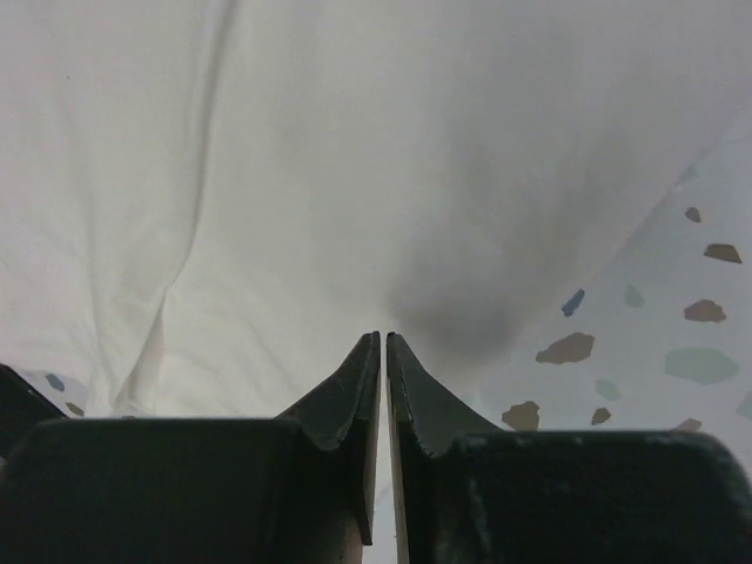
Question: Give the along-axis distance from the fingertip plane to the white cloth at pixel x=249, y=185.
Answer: About 42 mm.

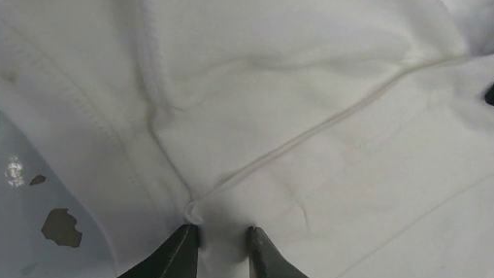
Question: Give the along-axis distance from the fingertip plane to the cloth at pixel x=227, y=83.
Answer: About 28 mm.

